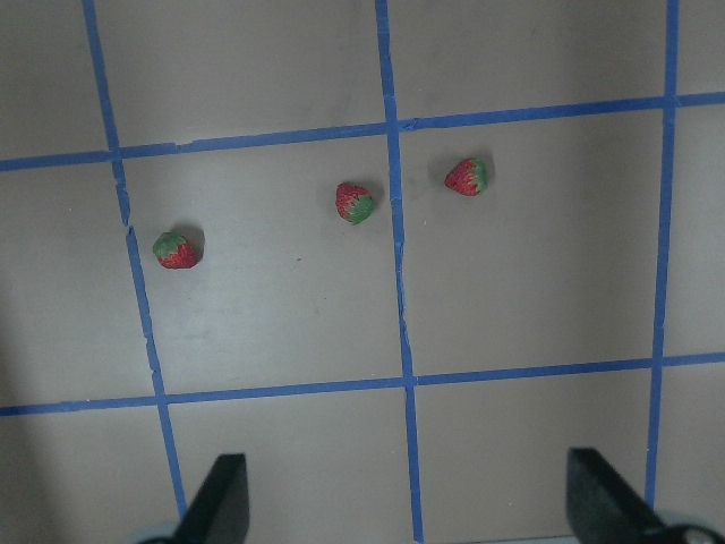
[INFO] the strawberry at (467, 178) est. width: 3.4cm
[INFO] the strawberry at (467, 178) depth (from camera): 43.6cm
